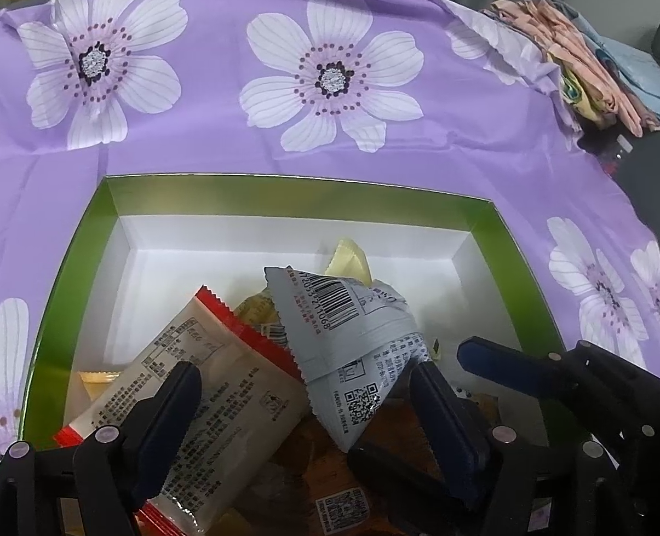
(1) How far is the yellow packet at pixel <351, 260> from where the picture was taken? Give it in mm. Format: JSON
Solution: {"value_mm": 202}
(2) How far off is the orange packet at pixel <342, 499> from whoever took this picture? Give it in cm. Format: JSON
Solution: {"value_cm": 9.2}
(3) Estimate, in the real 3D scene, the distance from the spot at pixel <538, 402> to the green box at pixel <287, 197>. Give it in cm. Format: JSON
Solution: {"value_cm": 20.5}
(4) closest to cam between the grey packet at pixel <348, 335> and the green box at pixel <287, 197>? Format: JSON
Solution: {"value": "grey packet"}
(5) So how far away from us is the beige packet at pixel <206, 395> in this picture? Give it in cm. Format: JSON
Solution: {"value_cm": 11.3}
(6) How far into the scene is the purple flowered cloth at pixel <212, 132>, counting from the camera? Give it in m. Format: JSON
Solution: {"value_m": 0.348}
